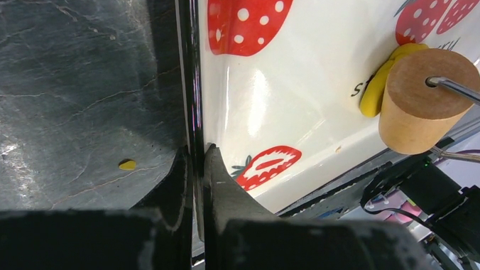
[request] Measured side to side, is the wooden roller at pixel [423, 109] larger than 70 mm? True or false?
[reply] false
[request] Estimate the physical length of the wooden roller at pixel [423, 109] from the picture. Answer in a sentence.
[reply] It comes to about 69 mm.
[request] What's the depth of the wooden roller at pixel [423, 109] in this frame? Answer in a sentence.
[reply] I'd estimate 169 mm.
